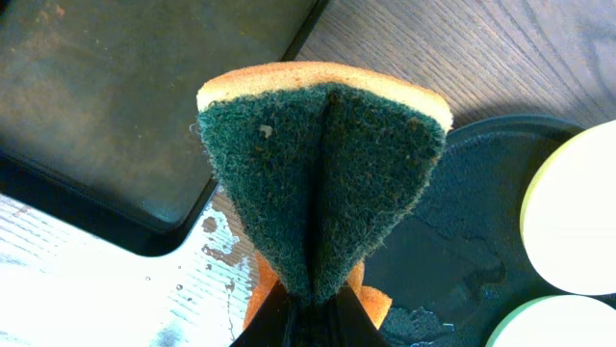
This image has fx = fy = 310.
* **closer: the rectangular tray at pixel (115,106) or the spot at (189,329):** the rectangular tray at pixel (115,106)
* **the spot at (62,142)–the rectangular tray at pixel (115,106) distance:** 4.6 centimetres
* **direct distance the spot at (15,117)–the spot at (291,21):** 21.1 centimetres
